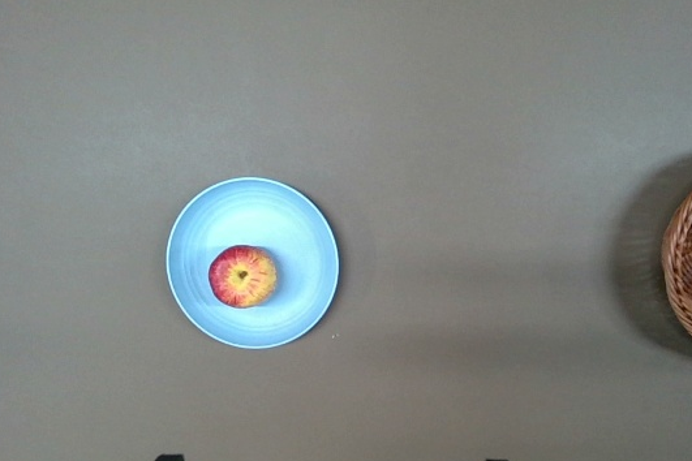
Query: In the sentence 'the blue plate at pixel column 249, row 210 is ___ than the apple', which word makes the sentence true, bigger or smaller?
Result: bigger
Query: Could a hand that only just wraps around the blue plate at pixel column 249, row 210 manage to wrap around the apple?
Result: yes
